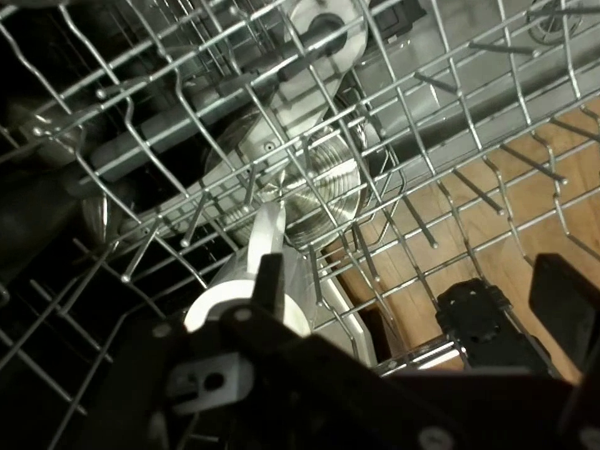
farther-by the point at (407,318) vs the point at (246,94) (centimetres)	86
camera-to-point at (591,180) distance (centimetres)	100
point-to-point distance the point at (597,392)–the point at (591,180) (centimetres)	111
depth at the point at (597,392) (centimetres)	8
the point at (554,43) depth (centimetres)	69
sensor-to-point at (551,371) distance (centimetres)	29
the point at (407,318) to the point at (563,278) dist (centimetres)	107
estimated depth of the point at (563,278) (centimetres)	14
